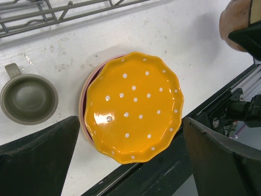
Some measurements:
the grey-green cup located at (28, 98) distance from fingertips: 0.197 metres
